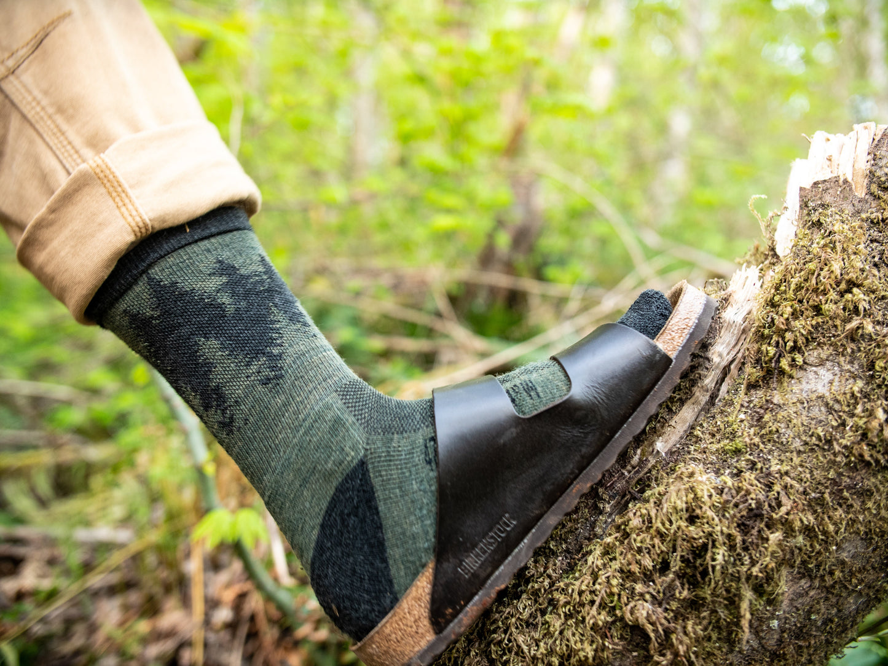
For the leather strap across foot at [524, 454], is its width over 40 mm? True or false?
true
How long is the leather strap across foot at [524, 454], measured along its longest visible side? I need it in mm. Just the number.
182
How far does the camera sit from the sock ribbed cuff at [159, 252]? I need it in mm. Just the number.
297
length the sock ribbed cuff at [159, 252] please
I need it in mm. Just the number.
98
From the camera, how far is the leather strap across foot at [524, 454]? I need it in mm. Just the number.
293
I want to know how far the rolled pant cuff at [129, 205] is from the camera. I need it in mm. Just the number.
292
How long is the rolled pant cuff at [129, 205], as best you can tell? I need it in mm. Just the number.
123
